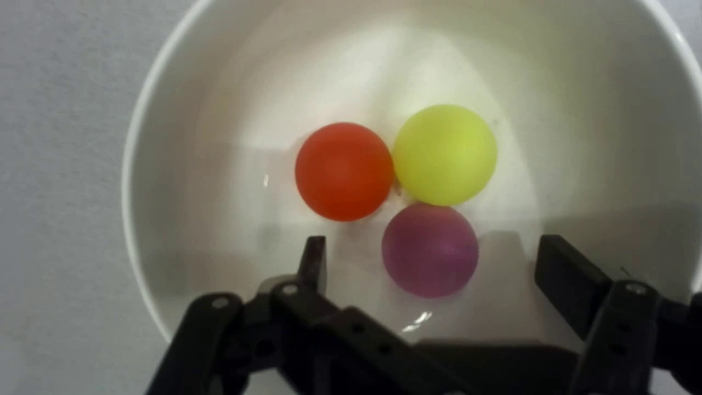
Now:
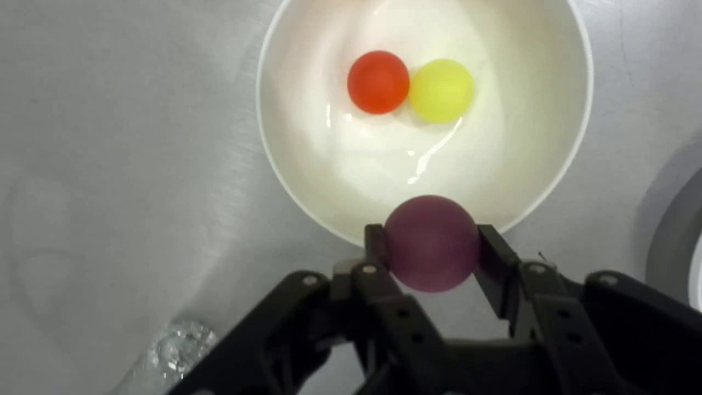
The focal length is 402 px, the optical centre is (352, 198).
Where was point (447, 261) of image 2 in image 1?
moved
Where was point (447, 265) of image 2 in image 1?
moved
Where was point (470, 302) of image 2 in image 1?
out of view
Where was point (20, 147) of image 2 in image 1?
out of view
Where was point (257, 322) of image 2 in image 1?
on the gripper
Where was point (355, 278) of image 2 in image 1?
on the gripper
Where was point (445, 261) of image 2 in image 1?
moved
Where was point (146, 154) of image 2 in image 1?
[15, 275]
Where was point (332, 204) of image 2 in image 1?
hidden
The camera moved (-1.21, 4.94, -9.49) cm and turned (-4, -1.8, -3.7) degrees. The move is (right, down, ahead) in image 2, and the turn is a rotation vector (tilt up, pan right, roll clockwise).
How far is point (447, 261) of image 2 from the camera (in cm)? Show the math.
Same point in image 1: it moved, so can't triangulate
Depth ≈ 14.7 cm
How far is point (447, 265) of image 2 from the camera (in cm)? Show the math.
Same point in image 1: it moved, so can't triangulate
Depth ≈ 14.7 cm
